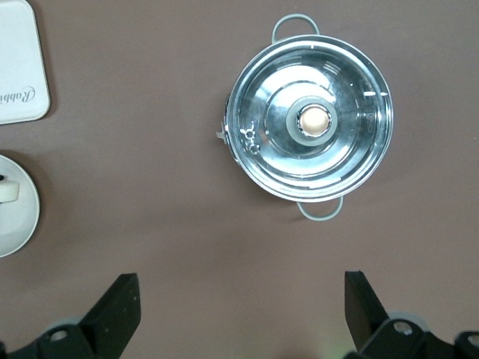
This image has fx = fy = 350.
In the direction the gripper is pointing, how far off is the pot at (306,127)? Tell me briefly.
The gripper's remaining advance to be level with the pot at (306,127) is 12.0 in.
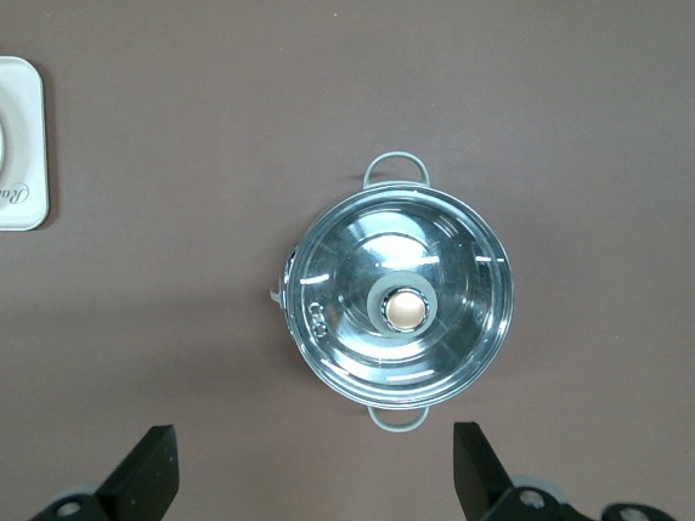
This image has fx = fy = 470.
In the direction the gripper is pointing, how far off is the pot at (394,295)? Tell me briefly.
The gripper's remaining advance to be level with the pot at (394,295) is 11.5 in.
